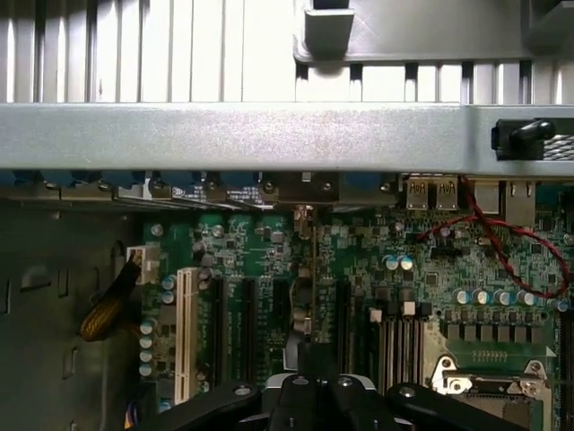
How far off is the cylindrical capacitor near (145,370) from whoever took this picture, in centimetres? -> 23 cm
